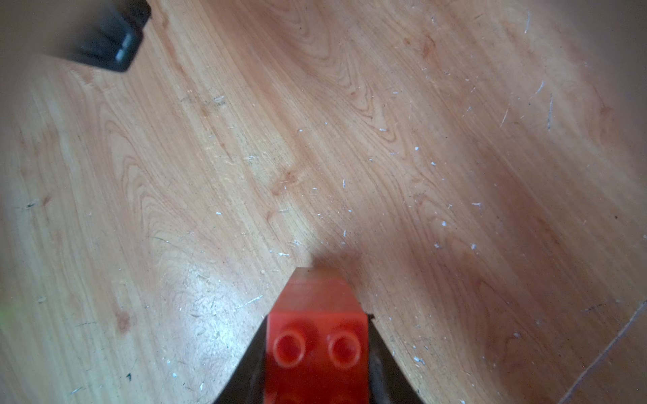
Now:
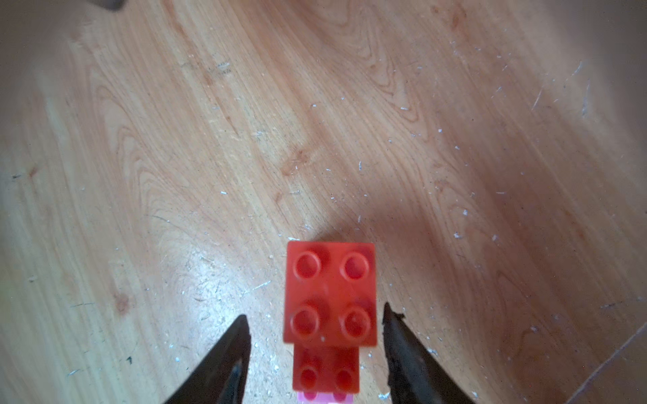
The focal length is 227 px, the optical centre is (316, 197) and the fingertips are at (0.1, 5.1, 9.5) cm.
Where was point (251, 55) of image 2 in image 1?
[243, 88]
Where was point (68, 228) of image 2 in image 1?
[75, 251]
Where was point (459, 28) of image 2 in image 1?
[430, 56]
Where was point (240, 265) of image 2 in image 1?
[233, 280]
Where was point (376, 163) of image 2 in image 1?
[359, 180]
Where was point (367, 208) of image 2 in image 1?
[351, 223]
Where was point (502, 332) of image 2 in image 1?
[486, 339]
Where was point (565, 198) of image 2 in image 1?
[538, 206]
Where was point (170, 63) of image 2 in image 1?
[171, 98]
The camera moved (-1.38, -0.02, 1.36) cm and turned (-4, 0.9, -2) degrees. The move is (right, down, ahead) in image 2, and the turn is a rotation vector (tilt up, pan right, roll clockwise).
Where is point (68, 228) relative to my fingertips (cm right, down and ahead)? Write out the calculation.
In image 1: (75, 251)
Lens distortion: small
Without the rotation = (75, 251) rotated by (4, -0.9, 2) degrees = (69, 227)
Disparity in x = 69 − 68 = 1 px, too small to triangulate
Estimated depth ≈ 18.4 cm
Right of the camera = (x − centre x) × depth ÷ focal length = (68 − 316) × 18.4 ÷ 227 = -20.1 cm
Down from the camera = (y − centre y) × depth ÷ focal length = (228 − 197) × 18.4 ÷ 227 = 2.5 cm
From the fingertips = (right, down, depth) − fingertips = (-20.1, 2.5, 18.4) − (0.1, 5.1, 9.5) = (-20.2, -2.6, 8.9) cm
If I closed now, would that point be between the fingertips? no
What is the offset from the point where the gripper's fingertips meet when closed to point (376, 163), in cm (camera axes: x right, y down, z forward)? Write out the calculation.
In image 1: (359, 180)
Lens distortion: small
Without the rotation = (359, 180) rotated by (4, -0.9, 2) degrees = (356, 165)
Disparity in x = 356 − 376 = -20 px
Pixels from centre = 356 − 316 = 40 px
Depth = (focal length × move right − pixels from centre × move ahead) ÷ disparity = (227 × (-1.38) − 40 × 1.36) ÷ (-20) = (-313.26 − 54.4) ÷ (-20) = -367.66 ÷ (-20) = 18.4 cm
Right of the camera ≈ 4.9 cm
Down from the camera ≈ -2.5 cm
From the fingertips = (right, down, depth) − fingertips = (4.9, -2.5, 18.4) − (0.1, 5.1, 9.5) = (4.8, -7.6, 8.9) cm
If I closed now, would that point be between the fingertips? no
